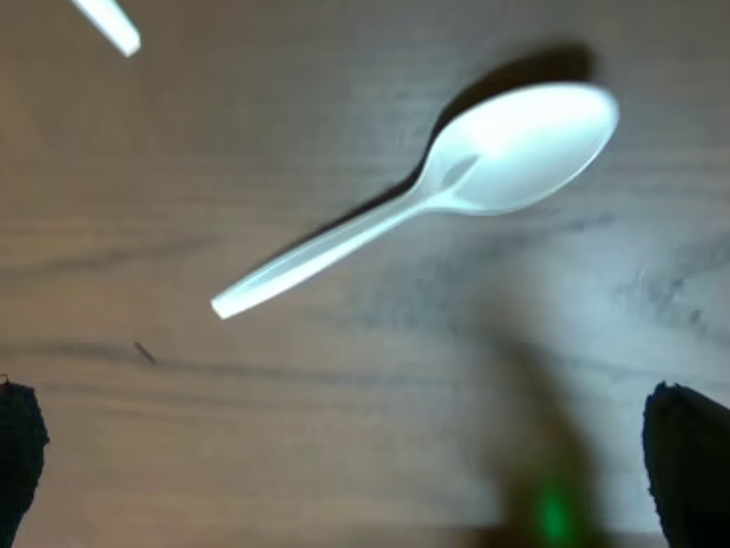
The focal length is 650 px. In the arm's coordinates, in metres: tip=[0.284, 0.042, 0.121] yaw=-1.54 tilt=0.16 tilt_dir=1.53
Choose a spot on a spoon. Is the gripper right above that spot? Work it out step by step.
Spoon: pixel (521, 143)
Going straight down, the gripper lands at: (397, 124)
Gap right in the picture ≈ 0.040 m
Gap up in the picture ≈ -0.002 m
Picture right, in the arm's axes = (cos(yaw), sin(yaw)) = (cos(-1.54), sin(-1.54)) = (0.031, -1.000)
Picture up, in the arm's axes = (-sin(yaw), cos(yaw)) = (1.000, 0.031)
Move = gap right · picture right + gap up · picture up = 0.040 · (0.031, -1.000) + (-0.002) · (1.000, 0.031) = (-0.001, -0.040) m
Goal = tip + move = (0.284, 0.042) + (-0.001, -0.040) = (0.283, 0.002) m
Distance to move = √((-0.001)² + (-0.040)²) = 0.040 m
Lined up (within 0.02 m)? 0.040 ≥ 0.02, so no
